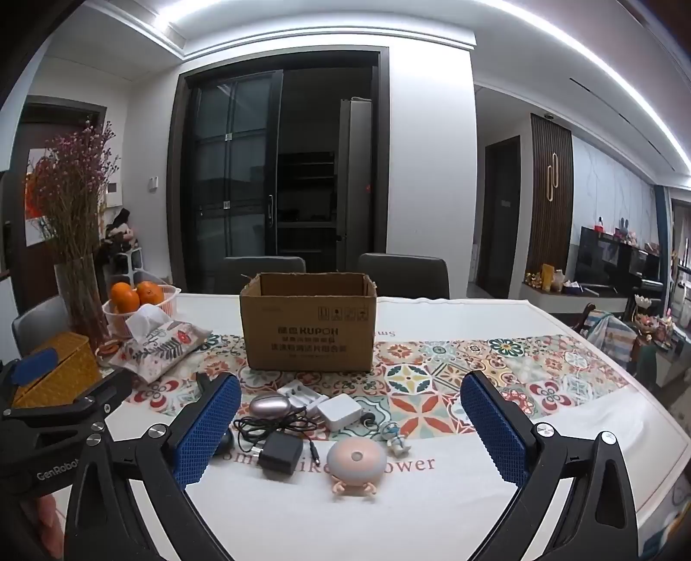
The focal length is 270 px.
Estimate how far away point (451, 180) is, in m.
1.48
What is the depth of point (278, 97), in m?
1.39
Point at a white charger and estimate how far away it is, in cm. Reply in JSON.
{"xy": [341, 410], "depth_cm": 35.3}
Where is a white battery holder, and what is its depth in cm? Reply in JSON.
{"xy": [302, 395], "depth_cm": 40.3}
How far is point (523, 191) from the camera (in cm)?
233.4
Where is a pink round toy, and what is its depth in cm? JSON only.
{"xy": [356, 462], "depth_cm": 25.6}
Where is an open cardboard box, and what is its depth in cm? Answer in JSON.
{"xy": [308, 324], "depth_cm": 43.3}
